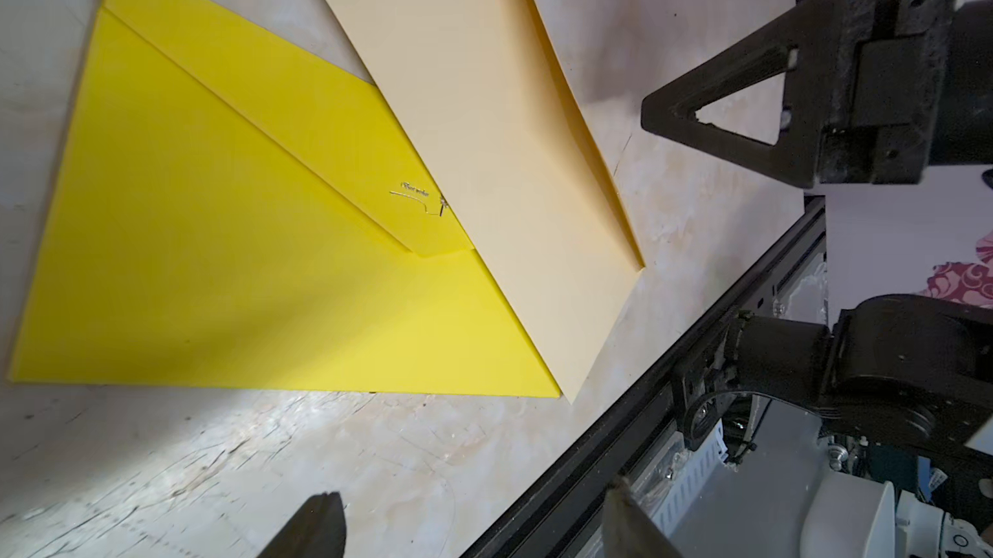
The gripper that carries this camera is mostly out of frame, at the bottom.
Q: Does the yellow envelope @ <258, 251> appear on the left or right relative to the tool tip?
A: left
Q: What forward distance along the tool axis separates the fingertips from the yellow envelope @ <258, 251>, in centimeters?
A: 7.0 centimeters
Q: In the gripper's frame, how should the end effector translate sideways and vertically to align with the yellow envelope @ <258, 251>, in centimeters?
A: left: 6.8 centimeters and up: 2.9 centimeters
